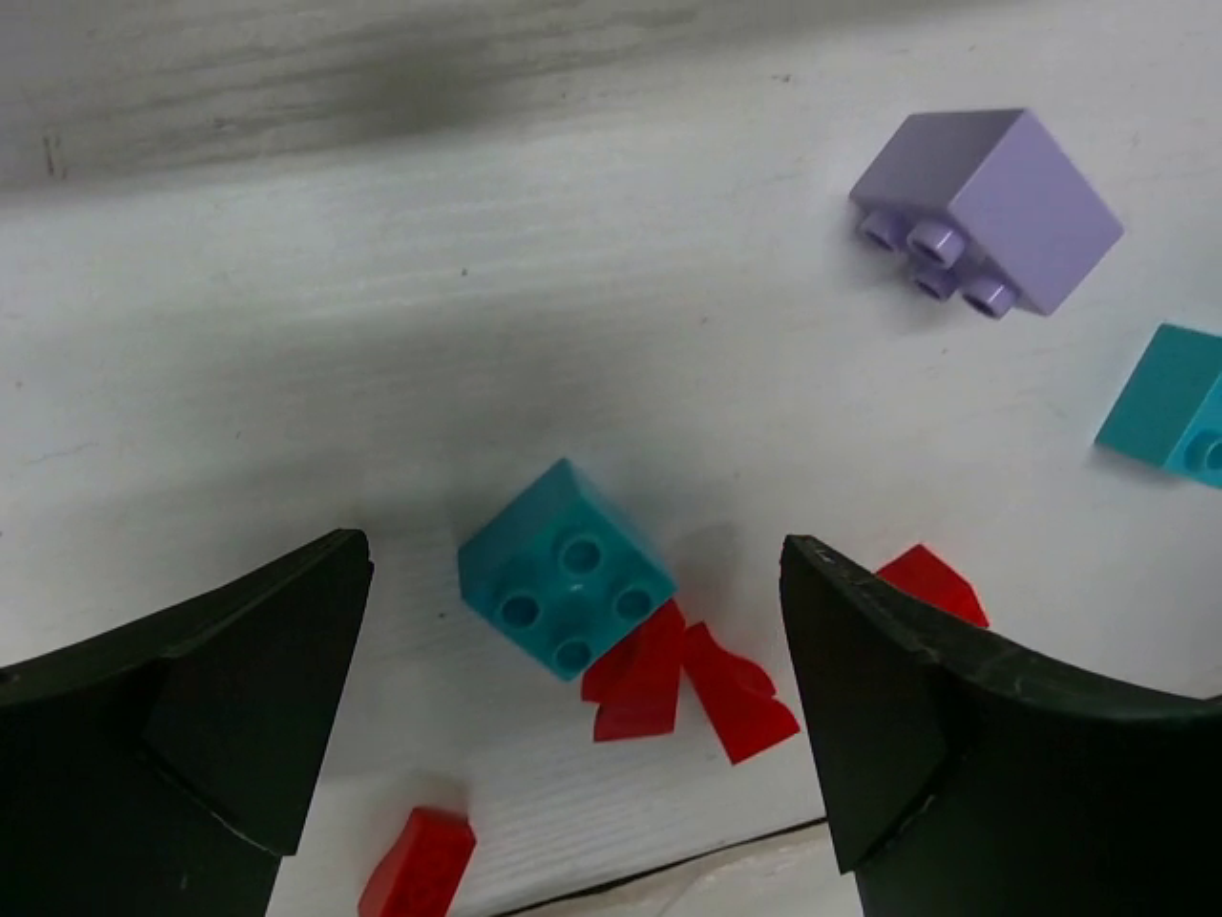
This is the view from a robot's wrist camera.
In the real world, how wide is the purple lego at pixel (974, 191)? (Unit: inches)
1.7 in
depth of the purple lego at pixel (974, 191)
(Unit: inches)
4.8 in
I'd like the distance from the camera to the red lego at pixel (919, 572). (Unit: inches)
7.2 in
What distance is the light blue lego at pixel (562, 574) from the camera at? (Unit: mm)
145 mm
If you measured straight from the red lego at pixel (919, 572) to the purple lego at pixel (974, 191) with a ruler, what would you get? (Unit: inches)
3.7 in
